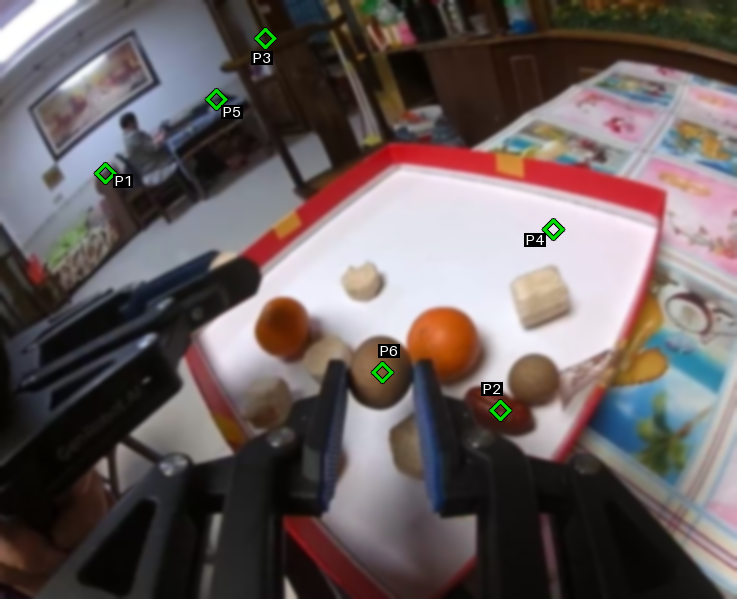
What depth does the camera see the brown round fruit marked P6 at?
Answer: About 0.11 meters
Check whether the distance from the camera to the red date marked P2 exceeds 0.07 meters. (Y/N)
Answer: Y
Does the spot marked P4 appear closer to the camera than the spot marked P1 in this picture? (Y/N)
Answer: Y
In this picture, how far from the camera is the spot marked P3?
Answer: About 2.75 meters
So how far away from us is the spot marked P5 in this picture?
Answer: About 3.33 meters
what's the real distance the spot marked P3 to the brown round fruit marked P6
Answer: About 3.87 meters
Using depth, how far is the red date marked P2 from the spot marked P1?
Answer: About 4.38 meters
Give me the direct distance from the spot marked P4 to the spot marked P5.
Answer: About 4.26 meters
